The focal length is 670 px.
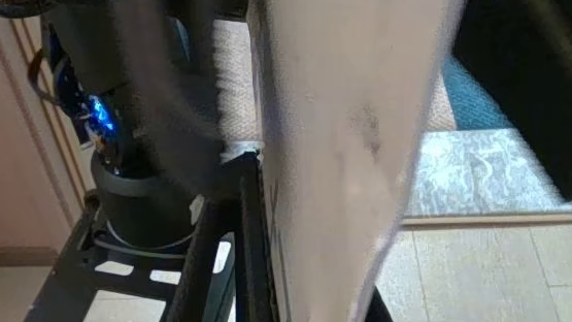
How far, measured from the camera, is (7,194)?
1027 mm

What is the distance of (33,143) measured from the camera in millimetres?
953

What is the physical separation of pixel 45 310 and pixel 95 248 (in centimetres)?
6.5

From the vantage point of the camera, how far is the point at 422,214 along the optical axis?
1241mm

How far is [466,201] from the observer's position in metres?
1.256

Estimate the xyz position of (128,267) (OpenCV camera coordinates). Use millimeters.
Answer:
(-126, 86, 515)

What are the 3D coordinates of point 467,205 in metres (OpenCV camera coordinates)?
(0.323, 0.085, 1.248)

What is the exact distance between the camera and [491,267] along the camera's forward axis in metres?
1.165

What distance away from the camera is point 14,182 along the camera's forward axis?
3.308 feet

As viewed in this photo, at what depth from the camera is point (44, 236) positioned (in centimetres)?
110.1

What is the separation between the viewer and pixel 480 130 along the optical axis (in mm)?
1388

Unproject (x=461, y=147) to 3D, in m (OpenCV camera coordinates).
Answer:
(0.336, -0.023, 1.354)

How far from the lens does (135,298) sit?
498mm
